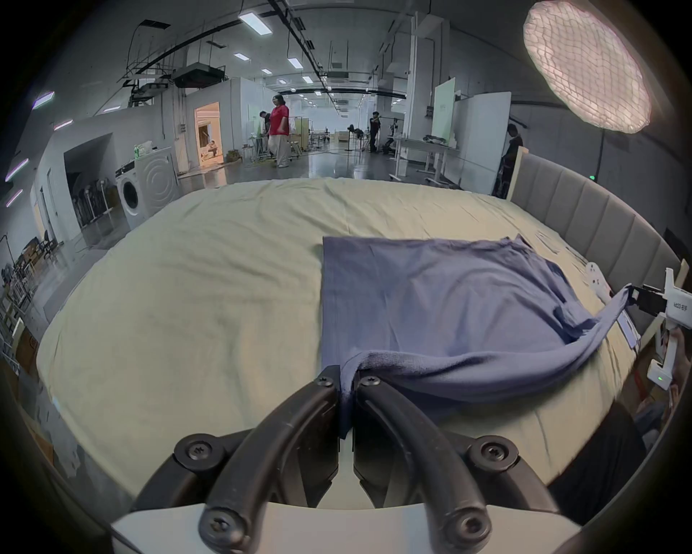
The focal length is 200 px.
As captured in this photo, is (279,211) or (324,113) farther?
(324,113)

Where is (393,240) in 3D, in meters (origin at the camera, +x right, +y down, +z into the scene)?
(0.100, -0.079, 0.422)

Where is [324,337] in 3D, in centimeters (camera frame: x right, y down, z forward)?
(-2.6, 7.2, 24.3)

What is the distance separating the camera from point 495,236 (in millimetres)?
527

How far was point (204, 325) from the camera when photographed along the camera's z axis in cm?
24.4

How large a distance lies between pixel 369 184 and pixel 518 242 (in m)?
0.645

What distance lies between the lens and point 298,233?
1.476 feet

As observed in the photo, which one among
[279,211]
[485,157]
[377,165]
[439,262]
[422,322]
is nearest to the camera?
[422,322]

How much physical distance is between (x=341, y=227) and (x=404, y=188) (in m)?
0.554

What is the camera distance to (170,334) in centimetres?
22.3

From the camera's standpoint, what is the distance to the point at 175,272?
0.330m

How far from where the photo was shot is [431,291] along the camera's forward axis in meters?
0.313

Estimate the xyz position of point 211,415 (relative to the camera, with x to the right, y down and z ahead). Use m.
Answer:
(-0.143, 0.145, 0.153)

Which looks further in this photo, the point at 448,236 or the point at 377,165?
the point at 377,165

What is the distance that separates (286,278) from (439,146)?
3482mm

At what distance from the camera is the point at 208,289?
0.299 m

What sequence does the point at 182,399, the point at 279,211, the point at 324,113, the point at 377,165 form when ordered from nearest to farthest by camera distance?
the point at 182,399 < the point at 279,211 < the point at 377,165 < the point at 324,113

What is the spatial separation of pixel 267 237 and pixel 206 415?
0.367 metres

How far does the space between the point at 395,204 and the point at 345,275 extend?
434mm

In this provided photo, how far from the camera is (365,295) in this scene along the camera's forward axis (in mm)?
301

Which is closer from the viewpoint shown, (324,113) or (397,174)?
(397,174)

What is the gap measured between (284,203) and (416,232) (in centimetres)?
41.1

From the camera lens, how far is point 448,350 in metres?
0.230
